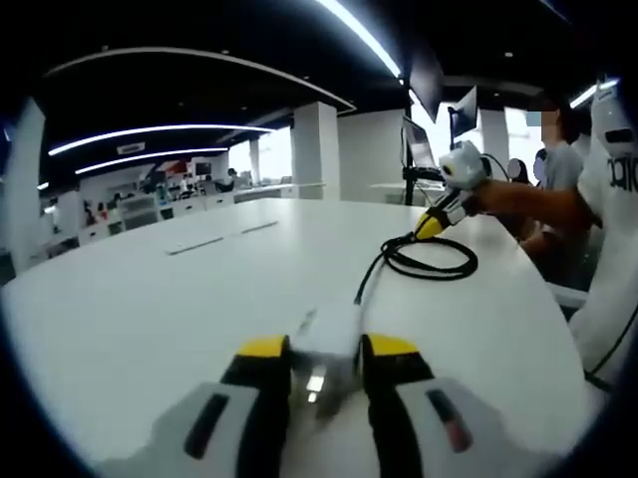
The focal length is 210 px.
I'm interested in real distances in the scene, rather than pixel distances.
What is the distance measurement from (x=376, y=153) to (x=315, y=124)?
5.143 feet

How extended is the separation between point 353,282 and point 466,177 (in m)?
0.265

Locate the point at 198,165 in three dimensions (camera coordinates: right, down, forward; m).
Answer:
(-3.247, -1.905, 4.587)

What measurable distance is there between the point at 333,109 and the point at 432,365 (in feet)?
17.174

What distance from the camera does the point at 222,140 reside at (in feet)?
18.703

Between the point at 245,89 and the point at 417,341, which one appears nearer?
the point at 417,341

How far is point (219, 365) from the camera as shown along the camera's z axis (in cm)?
11.2

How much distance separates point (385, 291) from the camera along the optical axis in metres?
0.206

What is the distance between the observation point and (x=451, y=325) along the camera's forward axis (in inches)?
5.49

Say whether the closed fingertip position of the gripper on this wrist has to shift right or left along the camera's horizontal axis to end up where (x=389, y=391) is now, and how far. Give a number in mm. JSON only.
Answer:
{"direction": "right", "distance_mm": 27}

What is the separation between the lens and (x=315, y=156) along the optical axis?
4.241 m

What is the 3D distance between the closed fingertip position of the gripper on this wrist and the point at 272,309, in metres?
0.076

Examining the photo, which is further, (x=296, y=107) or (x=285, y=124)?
(x=285, y=124)

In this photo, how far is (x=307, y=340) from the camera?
9.3 centimetres

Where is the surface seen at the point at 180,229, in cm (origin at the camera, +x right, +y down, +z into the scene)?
(-44.6, -2.7, 55.2)

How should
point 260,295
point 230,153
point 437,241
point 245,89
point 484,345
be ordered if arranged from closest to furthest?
point 484,345
point 260,295
point 437,241
point 245,89
point 230,153

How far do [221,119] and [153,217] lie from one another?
13.040ft

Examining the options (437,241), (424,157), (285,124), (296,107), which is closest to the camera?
(437,241)

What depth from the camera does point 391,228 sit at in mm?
451

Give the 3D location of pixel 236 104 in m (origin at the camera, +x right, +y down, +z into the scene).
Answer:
(-1.835, -2.879, 3.548)

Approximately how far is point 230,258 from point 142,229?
27.26 inches

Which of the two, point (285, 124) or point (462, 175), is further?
point (285, 124)

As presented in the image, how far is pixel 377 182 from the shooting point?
15.379 feet

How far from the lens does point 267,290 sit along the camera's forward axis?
0.217 meters

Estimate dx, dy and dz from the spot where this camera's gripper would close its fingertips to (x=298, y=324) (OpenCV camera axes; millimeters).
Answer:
(-17, 21, 39)

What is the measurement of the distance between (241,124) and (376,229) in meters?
5.751

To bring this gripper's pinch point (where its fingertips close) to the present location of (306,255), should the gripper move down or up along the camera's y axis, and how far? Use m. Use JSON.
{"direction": "up", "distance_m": 0.024}
